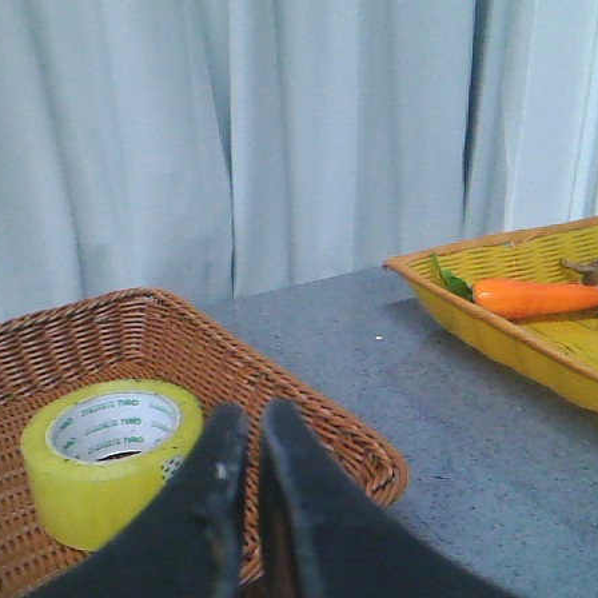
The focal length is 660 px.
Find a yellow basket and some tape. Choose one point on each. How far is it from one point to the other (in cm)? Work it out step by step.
Yellow basket: at (593, 381), depth ≈ 46.0 cm
Tape: at (107, 443), depth ≈ 43.9 cm
Gap in the image plane ≈ 33.5 cm
Depth gap = 46.0 - 43.9 = 2.1 cm
Total distance = sqrt(gap in the image plane^2 + depth gap^2) = sqrt(33.5^2 + 2.1^2) = 33.6 cm
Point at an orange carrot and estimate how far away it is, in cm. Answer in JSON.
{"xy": [510, 299], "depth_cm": 62.2}
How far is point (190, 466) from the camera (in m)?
0.087
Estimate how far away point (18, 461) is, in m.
0.465
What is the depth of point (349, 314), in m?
0.704
